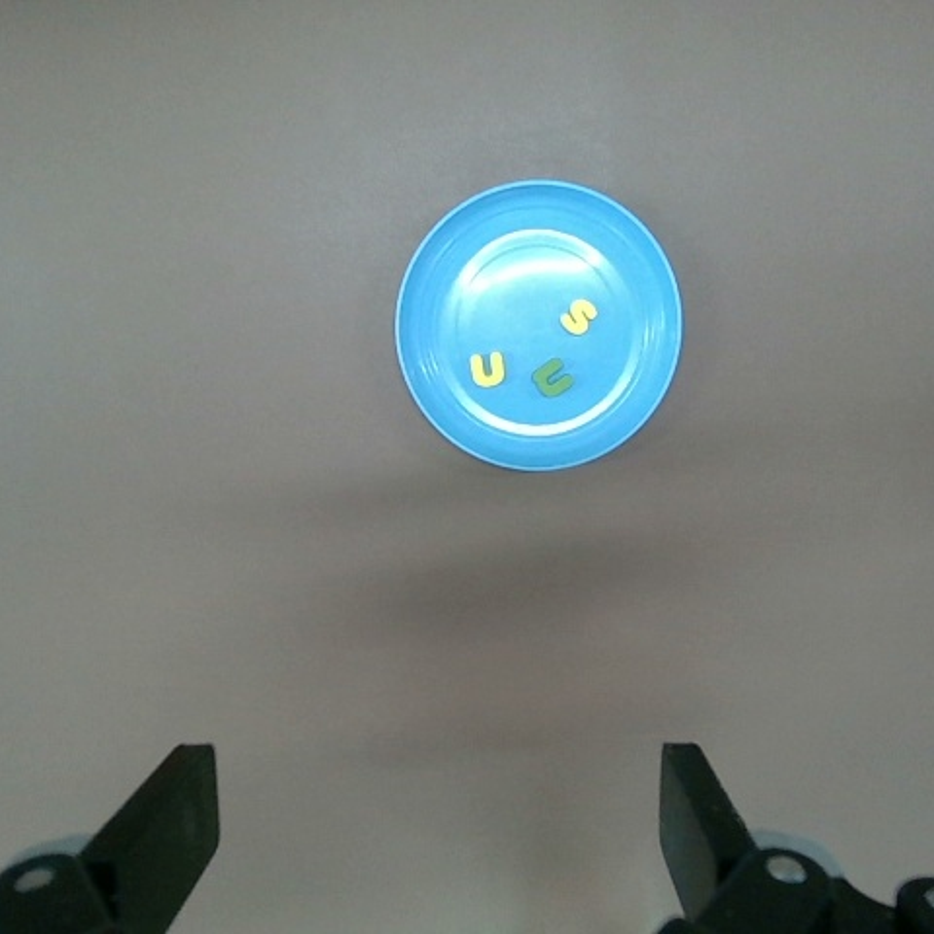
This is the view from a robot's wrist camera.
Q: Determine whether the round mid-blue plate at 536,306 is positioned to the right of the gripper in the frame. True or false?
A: True
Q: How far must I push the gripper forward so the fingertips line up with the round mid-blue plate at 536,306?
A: Along the gripper's pointing direction, the round mid-blue plate at 536,306 lies ahead of the fingertips by 38 cm.
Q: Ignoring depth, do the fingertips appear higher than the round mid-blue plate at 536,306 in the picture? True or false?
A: False.
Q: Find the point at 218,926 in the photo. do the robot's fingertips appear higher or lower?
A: The robot's fingertips are higher in the photo.
